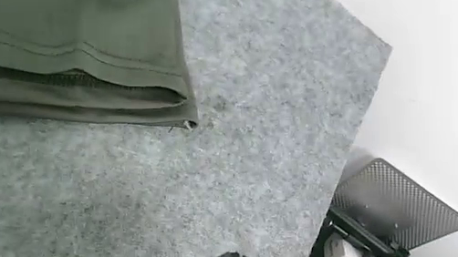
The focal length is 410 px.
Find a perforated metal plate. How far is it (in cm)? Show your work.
Position in the image: (379, 196)
Edges: (351, 177), (437, 238)
Size in the image = sqrt((437 - 351)^2 + (238 - 177)^2) = 105 px
Real size: about 18.5 cm
Depth = focal length * real size / size in the image = 410 * 18.5 / 105 = 72.2 cm
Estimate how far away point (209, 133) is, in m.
0.242
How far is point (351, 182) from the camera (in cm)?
69.8
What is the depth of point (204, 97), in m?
0.250
